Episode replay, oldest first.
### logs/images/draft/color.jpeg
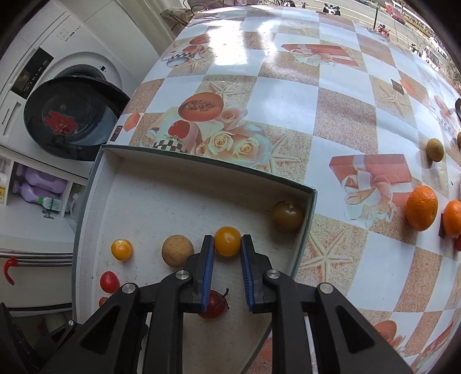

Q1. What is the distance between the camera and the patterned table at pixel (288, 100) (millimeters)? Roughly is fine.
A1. 143mm.

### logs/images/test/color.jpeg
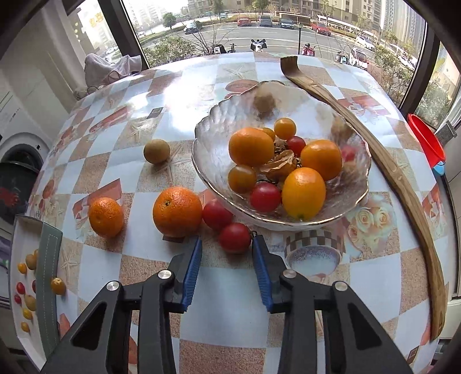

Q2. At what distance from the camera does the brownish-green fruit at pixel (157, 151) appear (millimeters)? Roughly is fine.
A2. 160mm.

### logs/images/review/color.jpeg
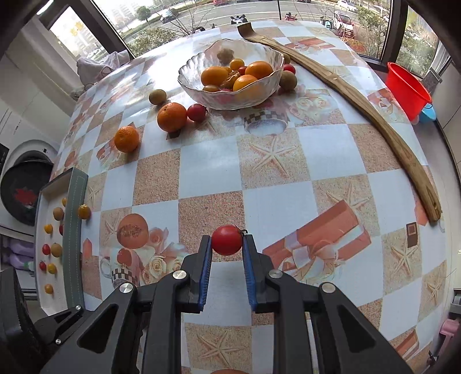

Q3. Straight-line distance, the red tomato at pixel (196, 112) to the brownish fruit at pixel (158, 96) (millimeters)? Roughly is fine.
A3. 92mm.

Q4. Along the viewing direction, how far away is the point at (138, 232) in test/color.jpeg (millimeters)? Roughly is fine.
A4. 145mm.

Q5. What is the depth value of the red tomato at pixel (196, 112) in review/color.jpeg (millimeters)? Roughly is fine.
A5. 187mm.

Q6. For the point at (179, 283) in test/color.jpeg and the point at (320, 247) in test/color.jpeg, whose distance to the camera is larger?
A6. The point at (320, 247) in test/color.jpeg.

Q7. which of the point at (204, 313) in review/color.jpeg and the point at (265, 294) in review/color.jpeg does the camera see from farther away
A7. The point at (204, 313) in review/color.jpeg.

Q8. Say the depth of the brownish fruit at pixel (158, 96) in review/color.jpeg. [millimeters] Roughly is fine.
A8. 221mm.

